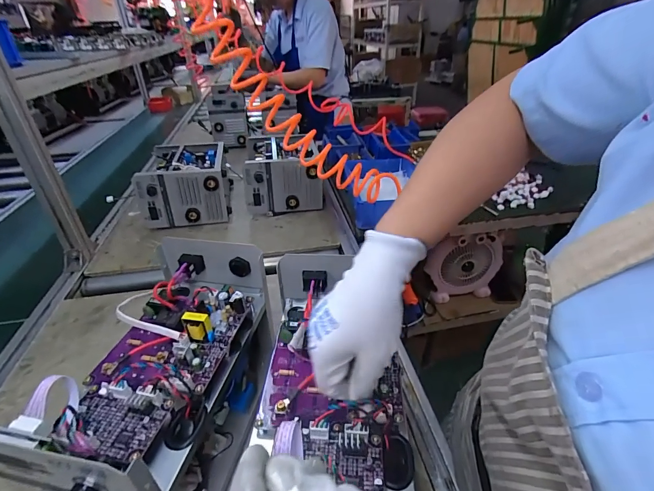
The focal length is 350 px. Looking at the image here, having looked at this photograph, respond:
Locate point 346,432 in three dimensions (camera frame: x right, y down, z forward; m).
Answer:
(0.017, 0.157, 0.291)

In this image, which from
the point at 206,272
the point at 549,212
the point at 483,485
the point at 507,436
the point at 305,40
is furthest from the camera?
the point at 305,40

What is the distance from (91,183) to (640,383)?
93.94 inches

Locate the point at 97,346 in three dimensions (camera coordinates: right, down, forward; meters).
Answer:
(-0.407, 0.178, 0.614)

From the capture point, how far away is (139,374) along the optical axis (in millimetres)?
380

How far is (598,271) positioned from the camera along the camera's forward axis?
7.26 inches

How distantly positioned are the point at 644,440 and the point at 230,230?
2.990 feet

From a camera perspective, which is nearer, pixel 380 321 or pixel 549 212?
pixel 380 321

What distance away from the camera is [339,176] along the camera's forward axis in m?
0.664

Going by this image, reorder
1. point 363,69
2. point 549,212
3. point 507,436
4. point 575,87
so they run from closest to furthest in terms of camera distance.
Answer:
1. point 575,87
2. point 507,436
3. point 549,212
4. point 363,69

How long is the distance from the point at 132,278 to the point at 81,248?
0.489ft

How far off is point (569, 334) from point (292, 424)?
18.9 cm

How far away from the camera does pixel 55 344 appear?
62.2 cm

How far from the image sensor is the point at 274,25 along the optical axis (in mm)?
1591

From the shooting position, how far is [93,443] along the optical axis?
0.994 feet

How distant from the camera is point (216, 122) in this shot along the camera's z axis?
4.849ft

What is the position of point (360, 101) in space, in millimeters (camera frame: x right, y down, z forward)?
(221, -966, 2316)

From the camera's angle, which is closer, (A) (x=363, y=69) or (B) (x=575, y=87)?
(B) (x=575, y=87)

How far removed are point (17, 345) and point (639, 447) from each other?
0.865m

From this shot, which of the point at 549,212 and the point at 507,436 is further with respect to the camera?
the point at 549,212

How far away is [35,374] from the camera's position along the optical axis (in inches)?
22.29

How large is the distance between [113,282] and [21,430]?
0.597 meters

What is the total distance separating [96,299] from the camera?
0.720 metres
